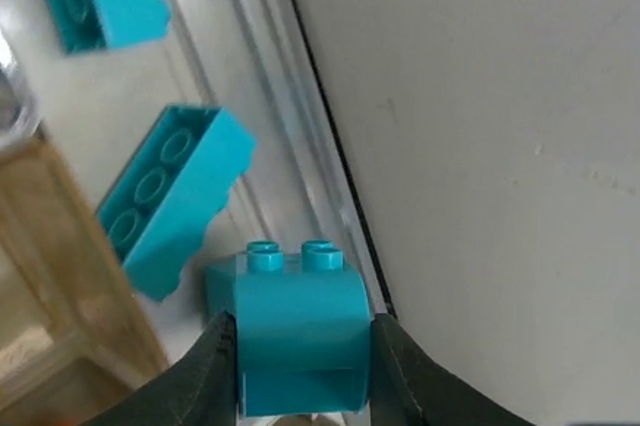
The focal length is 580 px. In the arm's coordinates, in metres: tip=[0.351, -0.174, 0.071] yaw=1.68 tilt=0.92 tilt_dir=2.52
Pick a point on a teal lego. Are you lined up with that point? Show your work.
Teal lego: at (300, 312)
Spot straight below the gripper: (305, 327)
Gap right in the image ≈ -0.010 m
Gap up in the image ≈ 0.009 m
Image right, in the arm's axes = (cos(yaw), sin(yaw)) = (cos(1.68), sin(1.68)) = (-0.109, 0.994)
Image up, in the arm's axes = (-sin(yaw), cos(yaw)) = (-0.994, -0.109)
Move = gap right · image right + gap up · image up = -0.010 · (-0.109, 0.994) + 0.009 · (-0.994, -0.109) = (-0.008, -0.011) m
New position = tip + move = (0.351, -0.174) + (-0.008, -0.011) = (0.343, -0.185) m
Distance to move = √((-0.008)² + (-0.011)²) = 0.014 m
Lined up (within 0.02 m)? 0.014 < 0.02, so yes
